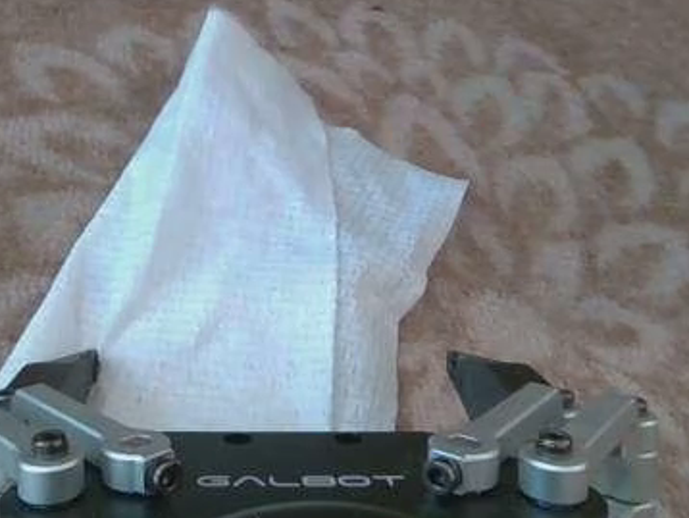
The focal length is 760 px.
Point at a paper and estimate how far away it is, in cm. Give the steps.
Position in the image: (239, 284)
Endpoints: (106, 200), (395, 369)
Span in pixels = √((395 − 106)² + (369 − 200)²) = 335 px
True span ≈ 10.8 cm
Distance = focal length × true span ÷ span in pixels = 760 × 10.8 ÷ 335 = 24.5 cm
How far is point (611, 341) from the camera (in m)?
0.258
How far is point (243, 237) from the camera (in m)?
0.247
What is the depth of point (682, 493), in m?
0.218
